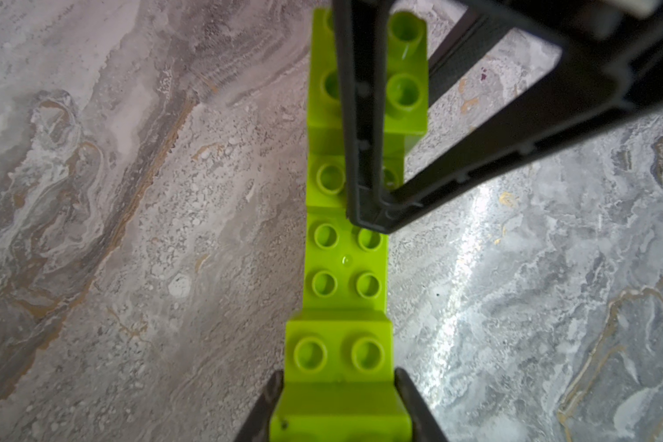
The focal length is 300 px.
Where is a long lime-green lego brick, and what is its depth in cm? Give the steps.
Location: (339, 426)
Edges: (270, 433), (411, 433)
Apparent size = 411 − 270 = 141 px
Physical size ≈ 3.2 cm
Depth = focal length × physical size / apparent size = 300 × 3.2 / 141 = 6.8 cm
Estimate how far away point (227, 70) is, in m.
0.15
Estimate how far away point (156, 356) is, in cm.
13.9
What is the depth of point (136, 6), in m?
0.15
